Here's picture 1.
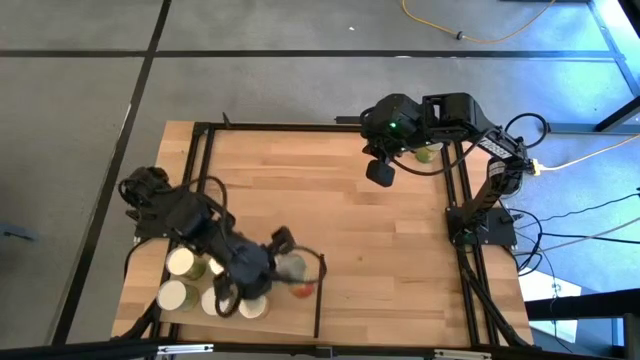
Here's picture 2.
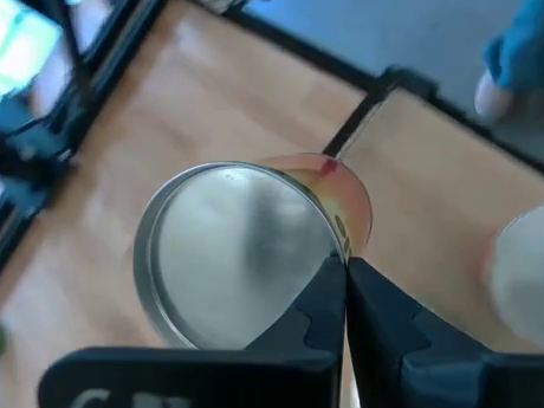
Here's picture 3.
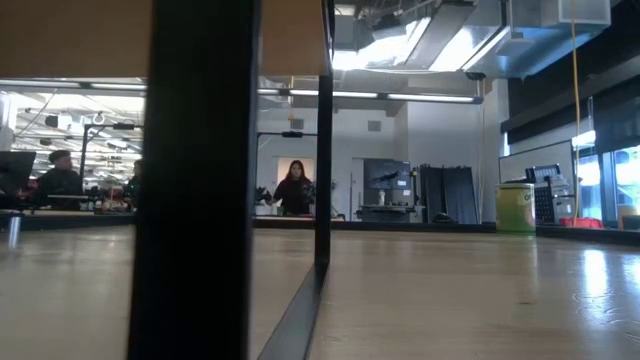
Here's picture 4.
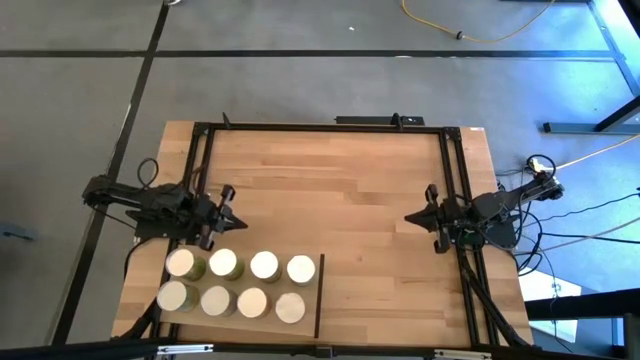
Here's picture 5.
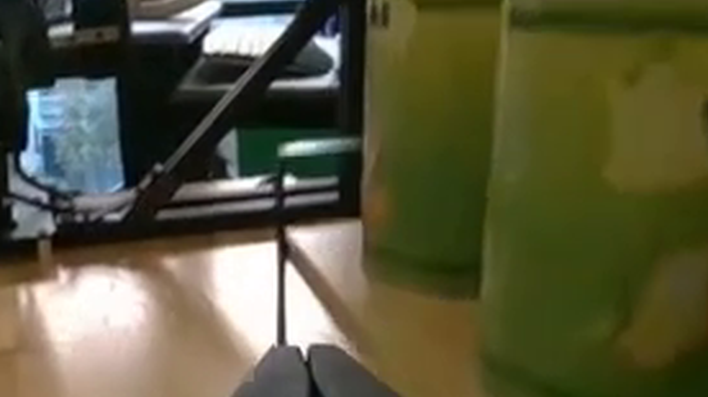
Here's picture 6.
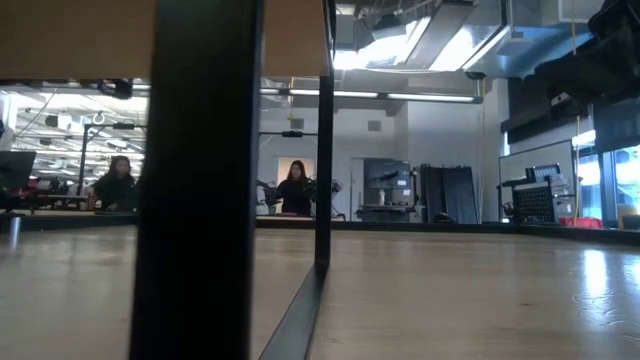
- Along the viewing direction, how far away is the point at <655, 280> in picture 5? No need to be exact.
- about 18 cm
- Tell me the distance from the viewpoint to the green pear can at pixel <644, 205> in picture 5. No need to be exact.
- about 17 cm
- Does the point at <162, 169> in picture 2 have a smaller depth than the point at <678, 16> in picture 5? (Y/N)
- N
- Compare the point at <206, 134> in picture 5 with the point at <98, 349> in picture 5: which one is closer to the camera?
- the point at <98, 349> in picture 5
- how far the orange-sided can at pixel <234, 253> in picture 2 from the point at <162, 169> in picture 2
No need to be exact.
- about 49 cm
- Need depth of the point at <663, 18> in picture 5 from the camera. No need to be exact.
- about 16 cm
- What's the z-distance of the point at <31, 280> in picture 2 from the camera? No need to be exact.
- about 66 cm
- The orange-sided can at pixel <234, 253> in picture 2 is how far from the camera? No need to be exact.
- about 12 cm
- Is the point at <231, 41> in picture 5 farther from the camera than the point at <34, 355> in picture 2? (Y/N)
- Y
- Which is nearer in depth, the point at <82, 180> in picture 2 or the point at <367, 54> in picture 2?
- the point at <82, 180> in picture 2
